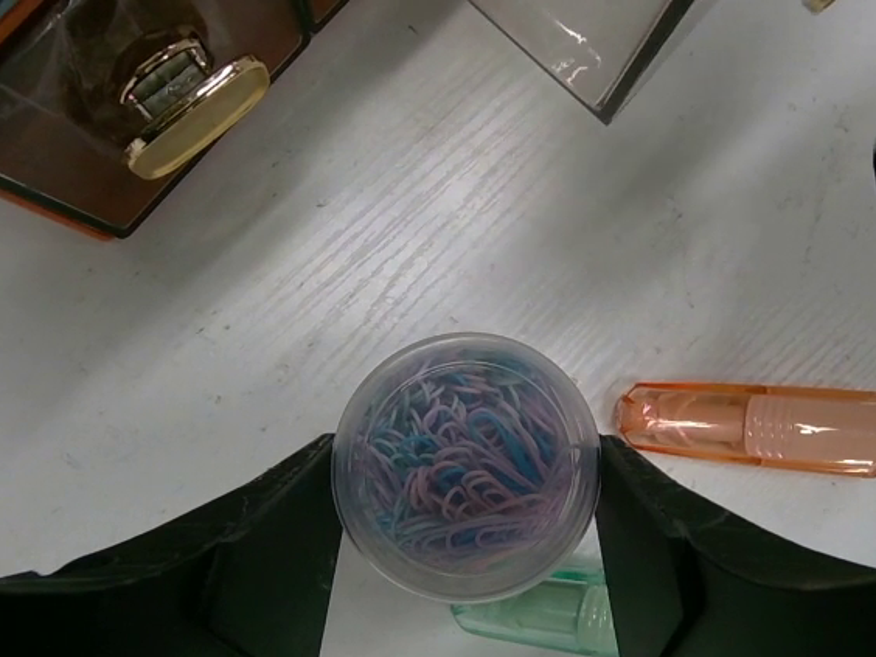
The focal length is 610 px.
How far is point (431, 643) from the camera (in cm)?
18.3
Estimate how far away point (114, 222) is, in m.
0.160
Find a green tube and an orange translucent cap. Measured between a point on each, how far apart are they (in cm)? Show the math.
Green tube: at (561, 614), depth ≈ 17.7 cm
Orange translucent cap: at (827, 431), depth ≈ 18.1 cm
Difference in the image plane ≈ 9.6 cm
Depth difference = 18.1 − 17.7 = 0.4 cm
Distance = √(difference in the image plane² + depth difference²) = √(9.6² + 0.4²) = 9.6 cm
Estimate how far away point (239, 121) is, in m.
0.177
